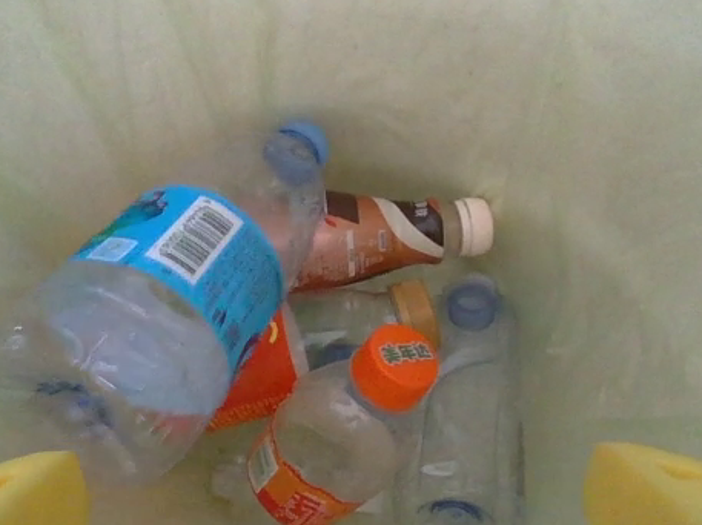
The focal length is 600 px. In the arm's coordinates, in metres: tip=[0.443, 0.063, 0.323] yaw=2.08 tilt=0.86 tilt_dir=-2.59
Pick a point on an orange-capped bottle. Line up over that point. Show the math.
Orange-capped bottle: at (334, 450)
Spot straight below the gripper: (357, 499)
Gap right in the picture ~ -0.009 m
Gap up in the picture ~ 0.017 m
Picture right, in the arm's axes = (cos(yaw), sin(yaw)) = (cos(2.08), sin(2.08)) = (-0.487, 0.873)
Picture up, in the arm's axes = (-sin(yaw), cos(yaw)) = (-0.873, -0.487)
Move = gap right * picture right + gap up * picture up = -0.009 * (-0.487, 0.873) + 0.017 * (-0.873, -0.487) = (-0.010, -0.016) m
Goal = tip + move = (0.443, 0.063) + (-0.010, -0.016) = (0.433, 0.047) m
Distance to move = sqrt((-0.010)**2 + (-0.016)**2) = 0.019 m
Lined up to begin with (within 0.02 m)? 0.019 < 0.02, so yes
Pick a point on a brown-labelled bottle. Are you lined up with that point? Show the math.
Brown-labelled bottle: at (380, 231)
Spot straight below the gripper: (357, 499)
Gap right in the picture ~ 0.015 m
Gap up in the picture ~ 0.132 m
Picture right, in the arm's axes = (cos(yaw), sin(yaw)) = (cos(2.08), sin(2.08)) = (-0.487, 0.873)
Picture up, in the arm's axes = (-sin(yaw), cos(yaw)) = (-0.873, -0.487)
Move = gap right * picture right + gap up * picture up = 0.015 * (-0.487, 0.873) + 0.132 * (-0.873, -0.487) = (-0.123, -0.051) m
Goal = tip + move = (0.443, 0.063) + (-0.123, -0.051) = (0.320, 0.012) m
Distance to move = sqrt((-0.123)**2 + (-0.051)**2) = 0.133 m
Lined up (within 0.02 m)? 0.133 >= 0.02, so no
